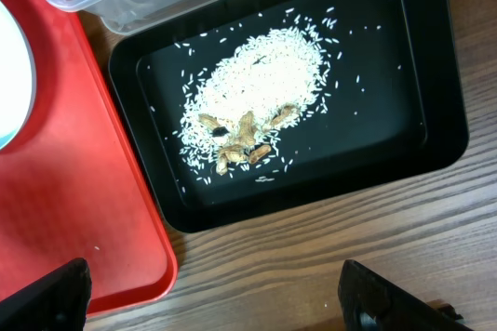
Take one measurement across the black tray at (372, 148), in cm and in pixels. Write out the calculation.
True size: about 27.6 cm
Opposite edges: (130, 136), (454, 52)
Size in pixels = sqrt((454 - 130)^2 + (136 - 52)^2) = 335 px
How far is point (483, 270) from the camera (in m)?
0.305
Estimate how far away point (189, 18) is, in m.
0.268
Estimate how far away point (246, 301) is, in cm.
34.5
